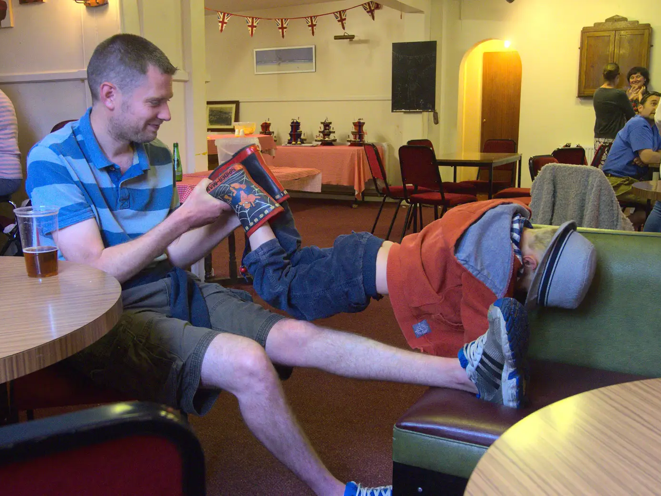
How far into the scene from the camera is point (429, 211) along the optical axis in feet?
23.6

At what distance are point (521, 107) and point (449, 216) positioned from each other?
265 inches

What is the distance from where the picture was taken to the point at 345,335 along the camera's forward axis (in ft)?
5.30

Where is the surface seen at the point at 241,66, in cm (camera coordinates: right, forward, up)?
(-131, 912, 266)

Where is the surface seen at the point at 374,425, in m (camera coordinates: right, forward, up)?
(0.15, 2.10, -0.60)

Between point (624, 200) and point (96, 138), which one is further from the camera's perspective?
point (624, 200)

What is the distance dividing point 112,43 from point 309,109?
23.7ft

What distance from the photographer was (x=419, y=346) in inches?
65.3

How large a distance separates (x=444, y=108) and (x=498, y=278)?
22.3ft

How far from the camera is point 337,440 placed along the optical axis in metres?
2.01

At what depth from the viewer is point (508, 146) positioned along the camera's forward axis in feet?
21.3

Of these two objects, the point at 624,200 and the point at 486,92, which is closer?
the point at 624,200

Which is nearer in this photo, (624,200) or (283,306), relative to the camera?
(283,306)

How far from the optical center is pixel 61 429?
41 cm

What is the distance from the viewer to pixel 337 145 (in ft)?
26.0

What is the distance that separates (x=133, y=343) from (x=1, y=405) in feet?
1.07

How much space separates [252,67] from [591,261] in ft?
27.0

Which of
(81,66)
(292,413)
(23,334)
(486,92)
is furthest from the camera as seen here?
(486,92)

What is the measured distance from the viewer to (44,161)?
1.57 meters

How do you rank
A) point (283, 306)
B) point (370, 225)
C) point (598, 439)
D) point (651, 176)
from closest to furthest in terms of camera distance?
point (598, 439) < point (283, 306) < point (651, 176) < point (370, 225)

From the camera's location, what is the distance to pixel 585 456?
0.62 metres

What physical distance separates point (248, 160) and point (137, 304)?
0.55m

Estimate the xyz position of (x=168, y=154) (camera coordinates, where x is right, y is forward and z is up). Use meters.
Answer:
(-0.49, 1.88, 0.28)
